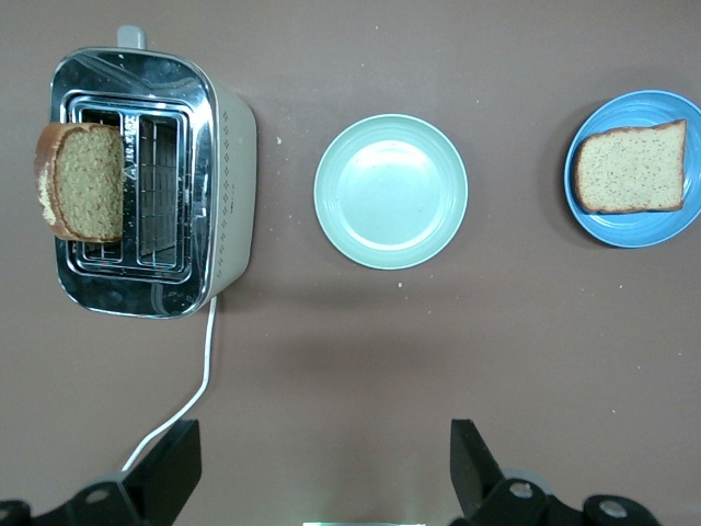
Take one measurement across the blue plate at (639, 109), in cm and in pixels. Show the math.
Real span ≈ 19.8 cm
Edge pixels: (632, 92), (632, 247)
Apparent span = 247 − 92 = 155 px
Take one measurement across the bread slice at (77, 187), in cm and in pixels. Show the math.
Real span ≈ 10.0 cm
Edge pixels: (77, 240), (79, 122)
Apparent span = √((79 − 77)² + (240 − 122)²) = 118 px
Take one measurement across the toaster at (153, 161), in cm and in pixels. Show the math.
Real span ≈ 24.3 cm
Edge pixels: (153, 53), (153, 317)
Apparent span = 317 − 53 = 264 px
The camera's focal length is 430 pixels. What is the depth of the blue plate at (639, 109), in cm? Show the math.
Depth = focal length × real span ÷ apparent span = 430 × 19.8 ÷ 155 = 54.9 cm
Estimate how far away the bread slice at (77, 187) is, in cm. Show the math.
Depth = focal length × real span ÷ apparent span = 430 × 10.0 ÷ 118 = 36.4 cm
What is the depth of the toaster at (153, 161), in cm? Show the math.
Depth = focal length × real span ÷ apparent span = 430 × 24.3 ÷ 264 = 39.6 cm
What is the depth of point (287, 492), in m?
0.66
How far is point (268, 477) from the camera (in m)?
0.66
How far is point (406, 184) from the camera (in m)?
0.56
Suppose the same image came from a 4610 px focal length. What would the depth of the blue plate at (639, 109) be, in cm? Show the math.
Depth = focal length × real span ÷ apparent span = 4610 × 19.8 ÷ 155 = 588.9 cm
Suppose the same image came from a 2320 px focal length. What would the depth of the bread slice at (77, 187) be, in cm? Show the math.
Depth = focal length × real span ÷ apparent span = 2320 × 10.0 ÷ 118 = 196.6 cm
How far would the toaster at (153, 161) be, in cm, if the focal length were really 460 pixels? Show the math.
Depth = focal length × real span ÷ apparent span = 460 × 24.3 ÷ 264 = 42.3 cm
